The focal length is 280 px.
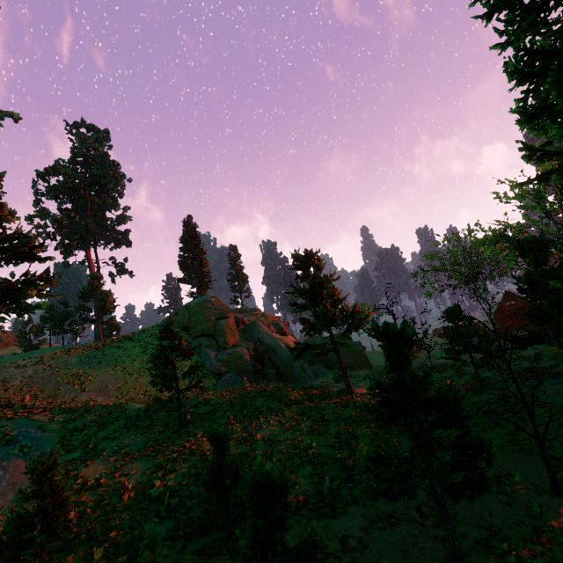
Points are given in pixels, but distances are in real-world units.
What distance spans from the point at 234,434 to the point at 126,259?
43640mm

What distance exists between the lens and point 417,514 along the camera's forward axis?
9328 millimetres

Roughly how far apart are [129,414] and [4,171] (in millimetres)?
19682

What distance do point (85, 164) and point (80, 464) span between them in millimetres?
55518

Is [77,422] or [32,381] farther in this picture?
[32,381]

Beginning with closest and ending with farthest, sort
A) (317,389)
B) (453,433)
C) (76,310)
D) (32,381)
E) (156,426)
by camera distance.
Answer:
(453,433), (156,426), (317,389), (32,381), (76,310)

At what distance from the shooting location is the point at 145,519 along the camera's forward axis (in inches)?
388

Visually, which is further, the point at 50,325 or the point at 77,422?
the point at 50,325

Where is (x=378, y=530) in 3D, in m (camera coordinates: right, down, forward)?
(2.99, 7.68, 8.67)

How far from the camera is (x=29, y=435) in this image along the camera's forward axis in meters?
13.7

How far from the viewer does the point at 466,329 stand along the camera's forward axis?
19703 mm

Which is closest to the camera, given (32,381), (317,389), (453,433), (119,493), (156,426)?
(119,493)

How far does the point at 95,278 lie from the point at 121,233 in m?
16.3

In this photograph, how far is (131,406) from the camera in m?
18.6

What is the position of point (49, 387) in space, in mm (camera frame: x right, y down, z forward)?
(-19775, 9043, 24016)

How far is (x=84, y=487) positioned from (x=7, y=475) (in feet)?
10.9

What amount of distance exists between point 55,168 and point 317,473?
51.6 metres

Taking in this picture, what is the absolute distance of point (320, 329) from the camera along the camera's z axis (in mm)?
20156

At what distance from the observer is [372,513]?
9.58m

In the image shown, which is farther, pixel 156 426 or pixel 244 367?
pixel 244 367

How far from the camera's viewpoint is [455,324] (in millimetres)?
21094

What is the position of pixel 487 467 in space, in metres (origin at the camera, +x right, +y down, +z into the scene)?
(4.04, 3.64, 5.51)

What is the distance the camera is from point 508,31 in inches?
440
